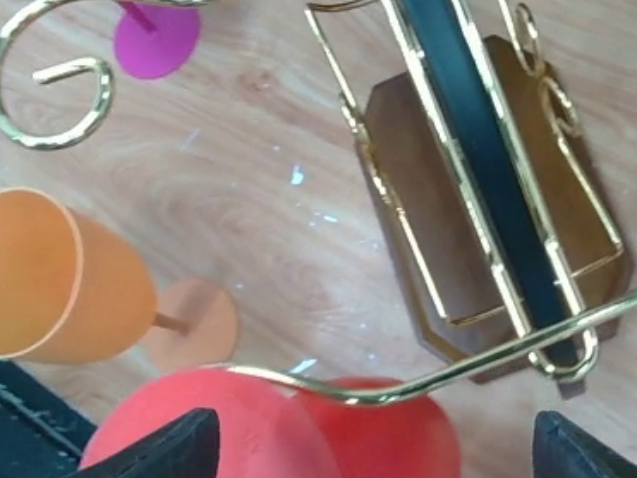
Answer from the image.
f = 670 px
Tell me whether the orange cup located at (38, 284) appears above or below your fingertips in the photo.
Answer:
above
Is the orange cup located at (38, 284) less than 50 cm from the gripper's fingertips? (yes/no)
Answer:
yes
